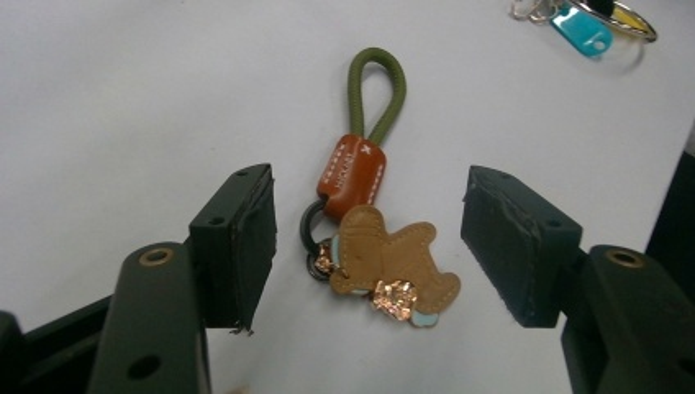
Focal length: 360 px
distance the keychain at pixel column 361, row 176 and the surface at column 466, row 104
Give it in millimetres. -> It comes to 91 mm.
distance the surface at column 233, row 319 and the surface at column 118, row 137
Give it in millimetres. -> It comes to 119 mm.
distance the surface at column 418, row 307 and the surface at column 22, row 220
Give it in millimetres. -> It comes to 155 mm.
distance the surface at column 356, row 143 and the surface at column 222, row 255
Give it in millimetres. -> It comes to 99 mm.
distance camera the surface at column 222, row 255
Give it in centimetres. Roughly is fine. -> I'd say 7 cm.
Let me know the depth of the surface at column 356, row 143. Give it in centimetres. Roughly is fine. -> Its depth is about 16 cm.
